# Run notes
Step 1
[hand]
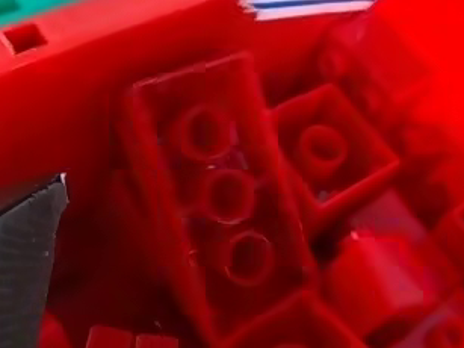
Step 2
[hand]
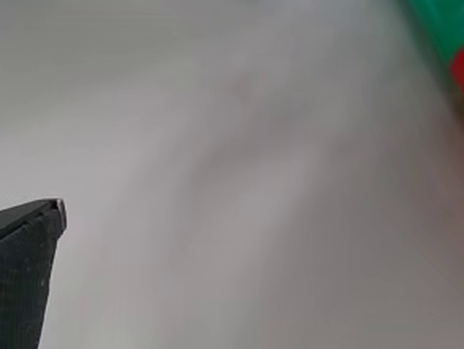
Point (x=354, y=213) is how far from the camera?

It's about 21.4 cm away.

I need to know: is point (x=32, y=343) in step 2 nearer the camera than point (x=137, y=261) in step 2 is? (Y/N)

Y.

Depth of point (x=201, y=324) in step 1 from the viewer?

It's about 13.6 cm away.

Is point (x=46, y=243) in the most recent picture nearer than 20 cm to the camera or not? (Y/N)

Y.

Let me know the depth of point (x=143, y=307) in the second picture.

Depth: 19.0 cm.

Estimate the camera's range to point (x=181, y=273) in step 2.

Its depth is about 19.7 cm.

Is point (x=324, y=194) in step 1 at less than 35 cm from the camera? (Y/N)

Y.

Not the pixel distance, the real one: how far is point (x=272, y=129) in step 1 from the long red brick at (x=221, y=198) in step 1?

It comes to 2.2 cm.

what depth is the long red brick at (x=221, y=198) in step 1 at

About 14.2 cm from the camera.

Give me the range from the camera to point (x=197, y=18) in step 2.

It's roughly 26.9 cm from the lens.

